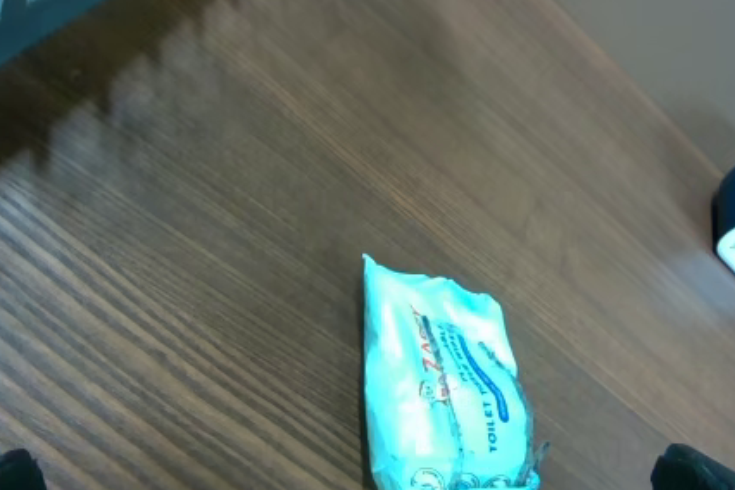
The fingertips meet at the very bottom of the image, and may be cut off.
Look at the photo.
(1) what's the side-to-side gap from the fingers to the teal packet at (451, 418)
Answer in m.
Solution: 0.033 meters right, more or less.
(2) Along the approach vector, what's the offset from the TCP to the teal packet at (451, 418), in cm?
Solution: 9.3 centimeters in the pointing direction.
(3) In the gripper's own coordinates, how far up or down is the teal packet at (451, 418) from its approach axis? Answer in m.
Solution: Move the gripper 0.064 meters down.
